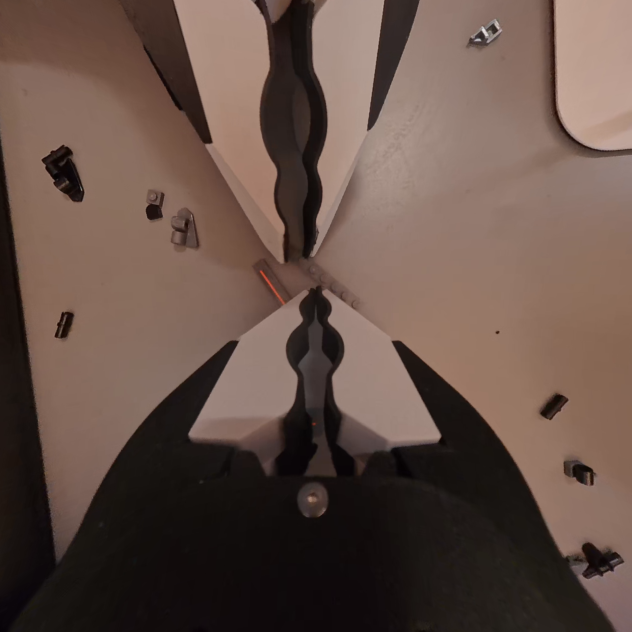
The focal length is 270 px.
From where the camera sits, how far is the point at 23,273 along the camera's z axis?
6.45 inches

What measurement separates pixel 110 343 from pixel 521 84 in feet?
0.94

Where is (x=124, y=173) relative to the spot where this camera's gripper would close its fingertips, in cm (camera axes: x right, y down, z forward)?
(-11.5, -7.1, 0.7)

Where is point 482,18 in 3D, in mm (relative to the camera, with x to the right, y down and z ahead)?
(93, -166, 148)

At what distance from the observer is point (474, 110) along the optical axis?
0.15 m

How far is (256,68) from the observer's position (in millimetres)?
86

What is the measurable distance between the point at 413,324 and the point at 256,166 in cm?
11.7

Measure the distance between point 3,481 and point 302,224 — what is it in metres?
0.23

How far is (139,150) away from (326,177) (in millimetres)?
124

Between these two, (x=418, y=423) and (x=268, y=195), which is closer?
(x=418, y=423)

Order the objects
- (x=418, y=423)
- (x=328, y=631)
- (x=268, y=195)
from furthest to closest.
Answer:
1. (x=268, y=195)
2. (x=418, y=423)
3. (x=328, y=631)

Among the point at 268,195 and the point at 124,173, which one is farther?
the point at 124,173

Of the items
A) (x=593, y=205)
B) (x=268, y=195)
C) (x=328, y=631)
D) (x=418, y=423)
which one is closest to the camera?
(x=328, y=631)

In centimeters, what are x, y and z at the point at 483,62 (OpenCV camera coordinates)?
(9.4, -14.3, 14.9)

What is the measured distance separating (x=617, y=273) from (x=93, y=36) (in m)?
0.33

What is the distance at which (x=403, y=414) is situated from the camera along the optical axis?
2.74 inches

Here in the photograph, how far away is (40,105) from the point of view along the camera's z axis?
0.16 metres

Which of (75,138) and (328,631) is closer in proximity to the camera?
(328,631)

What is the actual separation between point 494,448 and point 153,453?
79 millimetres

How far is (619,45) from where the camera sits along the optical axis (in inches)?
5.65

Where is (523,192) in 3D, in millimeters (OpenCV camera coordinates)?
(119, -71, 152)

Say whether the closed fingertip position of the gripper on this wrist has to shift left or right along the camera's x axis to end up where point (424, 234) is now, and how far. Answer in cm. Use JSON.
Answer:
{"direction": "right", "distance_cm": 6.3}

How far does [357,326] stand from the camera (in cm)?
10.3

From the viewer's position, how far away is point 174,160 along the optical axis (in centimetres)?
15.8

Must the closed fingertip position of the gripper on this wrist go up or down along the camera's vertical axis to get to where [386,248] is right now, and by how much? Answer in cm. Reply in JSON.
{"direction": "up", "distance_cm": 2.5}

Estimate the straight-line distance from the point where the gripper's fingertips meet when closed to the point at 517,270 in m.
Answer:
0.12

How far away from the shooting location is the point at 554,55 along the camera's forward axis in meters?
0.15
